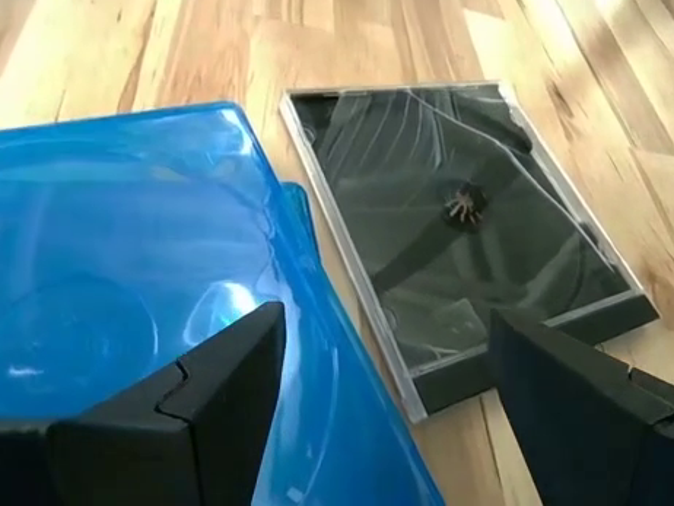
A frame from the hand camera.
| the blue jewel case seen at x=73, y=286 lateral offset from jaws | 0.092 meters left |
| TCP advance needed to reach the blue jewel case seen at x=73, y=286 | 0.028 meters |
